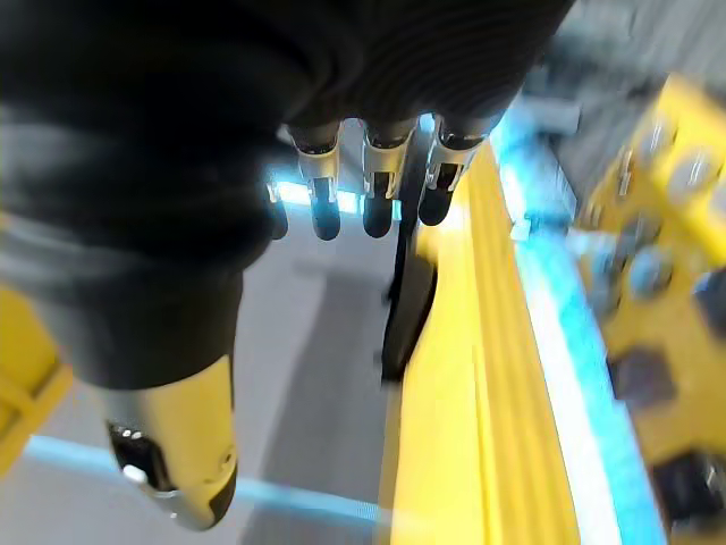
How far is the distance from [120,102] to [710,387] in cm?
69.6

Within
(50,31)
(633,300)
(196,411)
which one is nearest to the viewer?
(50,31)

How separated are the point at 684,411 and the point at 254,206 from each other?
698 mm

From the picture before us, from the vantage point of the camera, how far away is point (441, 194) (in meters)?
0.129

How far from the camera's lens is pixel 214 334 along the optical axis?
0.079m

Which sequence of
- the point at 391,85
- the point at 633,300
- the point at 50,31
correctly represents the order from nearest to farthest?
the point at 50,31, the point at 391,85, the point at 633,300

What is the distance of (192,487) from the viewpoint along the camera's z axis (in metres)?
0.119

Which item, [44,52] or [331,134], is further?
[331,134]

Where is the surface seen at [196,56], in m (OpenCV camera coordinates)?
(-0.018, -0.027, 0.039)

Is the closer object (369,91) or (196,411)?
(369,91)

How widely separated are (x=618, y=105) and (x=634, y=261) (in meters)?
0.681

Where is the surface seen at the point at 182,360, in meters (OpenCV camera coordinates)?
(-0.039, 0.017, 0.078)

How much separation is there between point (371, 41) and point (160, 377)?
7.9 cm

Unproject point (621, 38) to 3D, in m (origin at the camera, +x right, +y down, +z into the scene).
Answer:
(0.864, -0.799, 1.083)

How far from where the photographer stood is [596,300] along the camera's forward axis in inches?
28.74

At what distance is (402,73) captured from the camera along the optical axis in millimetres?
54

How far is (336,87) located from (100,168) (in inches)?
1.40

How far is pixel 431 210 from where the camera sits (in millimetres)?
138

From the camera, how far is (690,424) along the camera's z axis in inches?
19.07

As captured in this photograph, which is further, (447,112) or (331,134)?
(331,134)

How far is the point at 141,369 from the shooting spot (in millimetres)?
76

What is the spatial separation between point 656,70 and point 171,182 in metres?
1.342

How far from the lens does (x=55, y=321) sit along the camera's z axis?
64 mm
